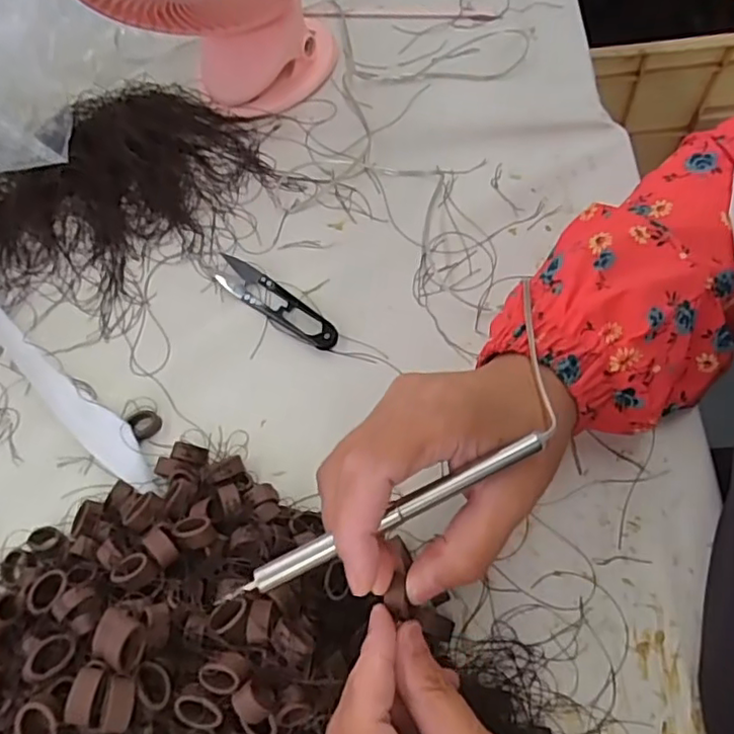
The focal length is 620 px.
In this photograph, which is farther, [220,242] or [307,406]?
[220,242]

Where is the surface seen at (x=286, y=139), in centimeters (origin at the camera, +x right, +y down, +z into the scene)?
(-5.8, -16.6, 45.1)

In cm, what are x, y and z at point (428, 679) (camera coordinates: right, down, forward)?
(2.4, 11.8, 23.7)

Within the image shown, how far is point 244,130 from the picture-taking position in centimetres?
45.7

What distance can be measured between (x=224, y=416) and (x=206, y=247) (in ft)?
0.415

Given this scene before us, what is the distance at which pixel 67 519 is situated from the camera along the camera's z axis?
1.195 feet

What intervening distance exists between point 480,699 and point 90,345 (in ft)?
1.018

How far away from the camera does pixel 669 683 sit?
0.291 meters

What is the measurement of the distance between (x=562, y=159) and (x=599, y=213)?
0.400ft

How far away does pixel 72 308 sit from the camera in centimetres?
42.3

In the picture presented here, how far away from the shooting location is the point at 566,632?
306mm

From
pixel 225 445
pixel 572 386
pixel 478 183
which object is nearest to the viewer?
pixel 572 386

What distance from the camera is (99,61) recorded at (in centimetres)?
49.2

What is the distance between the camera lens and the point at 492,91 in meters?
0.455

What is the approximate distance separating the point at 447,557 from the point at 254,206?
295 mm

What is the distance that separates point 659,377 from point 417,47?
33.8 centimetres

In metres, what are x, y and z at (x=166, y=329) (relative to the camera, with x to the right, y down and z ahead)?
(-0.129, -0.025, 0.409)

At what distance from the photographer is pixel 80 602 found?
297 millimetres

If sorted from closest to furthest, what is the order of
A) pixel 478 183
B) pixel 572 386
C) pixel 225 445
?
pixel 572 386, pixel 225 445, pixel 478 183

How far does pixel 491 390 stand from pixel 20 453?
0.956 feet

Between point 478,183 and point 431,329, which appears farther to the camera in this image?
point 478,183

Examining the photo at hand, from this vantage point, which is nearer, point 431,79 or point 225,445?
point 225,445

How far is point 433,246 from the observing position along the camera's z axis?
1.340 ft
